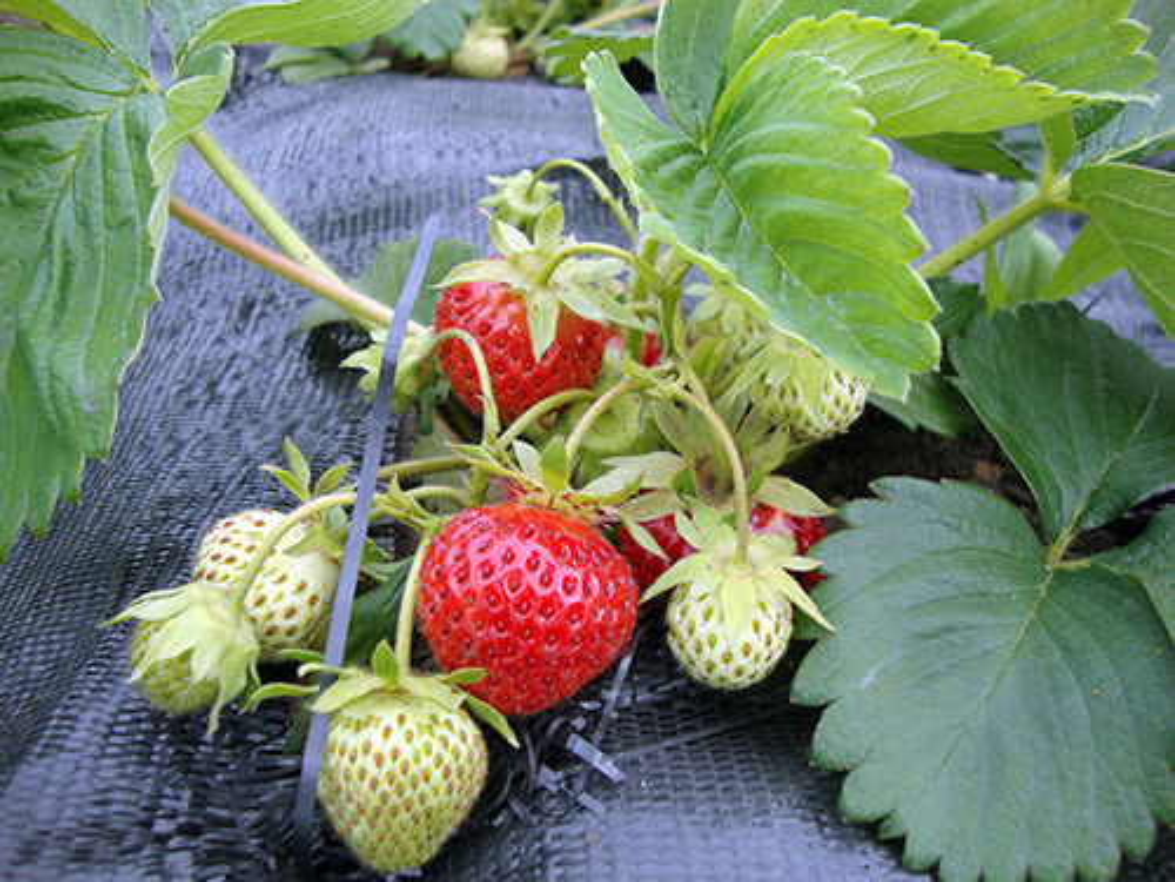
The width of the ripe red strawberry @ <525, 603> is 0.034 m.
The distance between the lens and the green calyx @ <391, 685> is 0.239 m.
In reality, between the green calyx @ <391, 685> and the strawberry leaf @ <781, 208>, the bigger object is the strawberry leaf.
